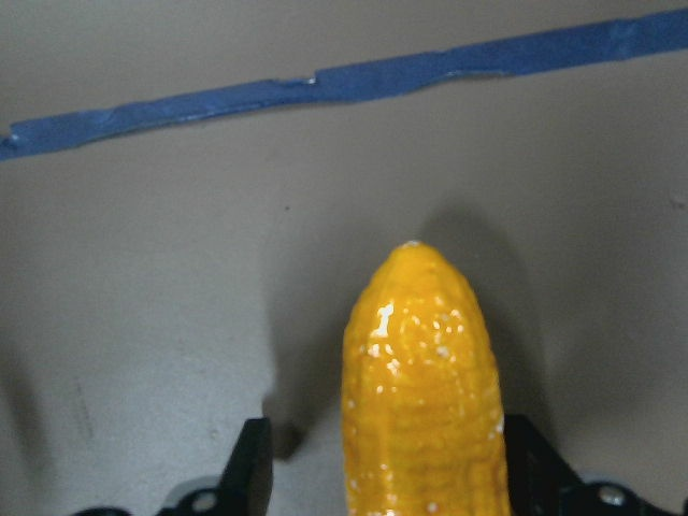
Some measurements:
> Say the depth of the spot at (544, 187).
129 mm
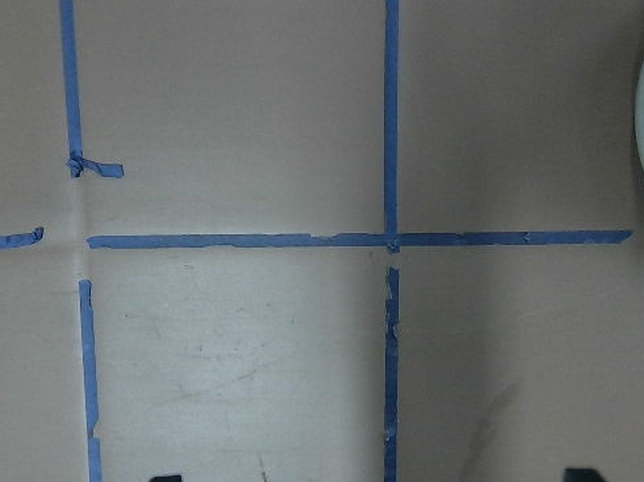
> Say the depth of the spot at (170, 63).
456 mm
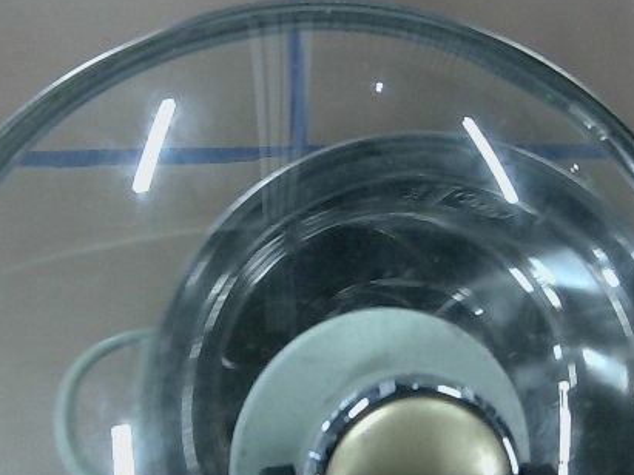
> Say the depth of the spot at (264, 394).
170 mm
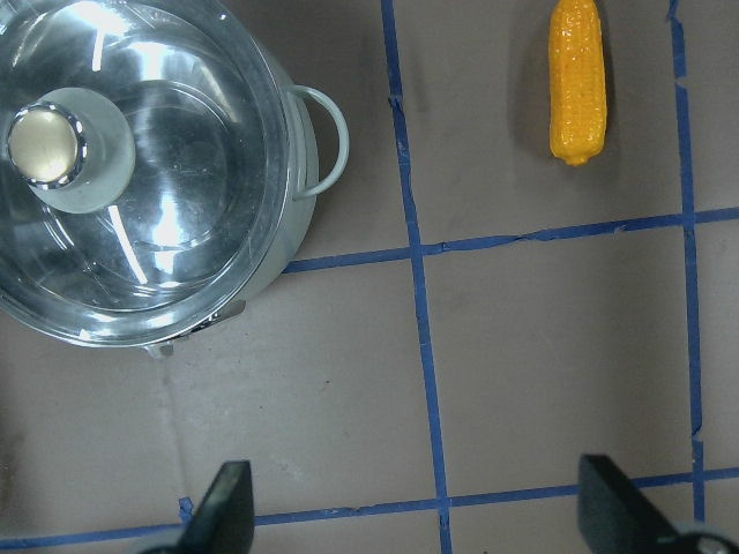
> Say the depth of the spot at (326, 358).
485 mm
